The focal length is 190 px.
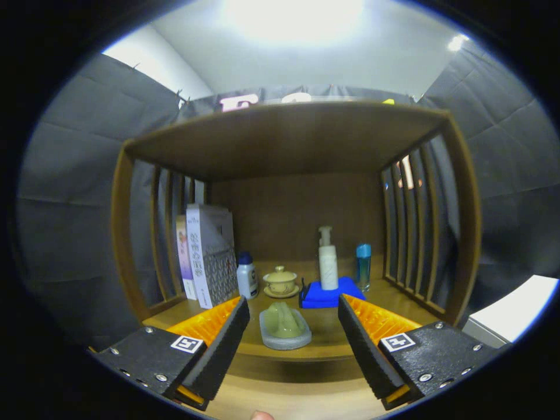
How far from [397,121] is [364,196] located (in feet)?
1.058

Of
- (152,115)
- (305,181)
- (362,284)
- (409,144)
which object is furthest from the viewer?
(152,115)

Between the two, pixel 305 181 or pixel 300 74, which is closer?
pixel 305 181

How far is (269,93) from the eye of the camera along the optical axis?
113.0 centimetres

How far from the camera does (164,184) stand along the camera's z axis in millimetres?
380

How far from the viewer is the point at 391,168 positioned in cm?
41.5

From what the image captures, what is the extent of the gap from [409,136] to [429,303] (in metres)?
0.351

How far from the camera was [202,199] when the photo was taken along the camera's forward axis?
560 mm

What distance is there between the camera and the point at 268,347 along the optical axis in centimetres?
21.3

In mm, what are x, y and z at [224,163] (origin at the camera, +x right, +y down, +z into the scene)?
(-128, -123, 417)

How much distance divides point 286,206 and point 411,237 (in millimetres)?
342

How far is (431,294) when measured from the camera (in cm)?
23.3

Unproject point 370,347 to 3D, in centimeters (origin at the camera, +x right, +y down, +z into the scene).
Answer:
(4.2, 7.5, 6.0)

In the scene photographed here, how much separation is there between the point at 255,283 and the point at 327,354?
0.902ft

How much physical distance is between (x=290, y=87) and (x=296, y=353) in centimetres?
157.4

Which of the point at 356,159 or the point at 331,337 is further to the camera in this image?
the point at 356,159

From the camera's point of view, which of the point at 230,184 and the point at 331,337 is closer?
the point at 331,337

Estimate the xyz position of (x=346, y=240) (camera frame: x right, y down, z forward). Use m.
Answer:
(0.187, 0.098, 0.507)

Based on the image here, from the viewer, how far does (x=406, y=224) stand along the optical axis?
0.352 m

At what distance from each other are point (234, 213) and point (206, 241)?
0.678 ft

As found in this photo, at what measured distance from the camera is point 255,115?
0.225m

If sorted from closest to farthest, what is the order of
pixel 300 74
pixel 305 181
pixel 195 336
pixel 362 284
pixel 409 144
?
pixel 195 336
pixel 409 144
pixel 362 284
pixel 305 181
pixel 300 74

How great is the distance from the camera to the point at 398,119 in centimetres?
20.9
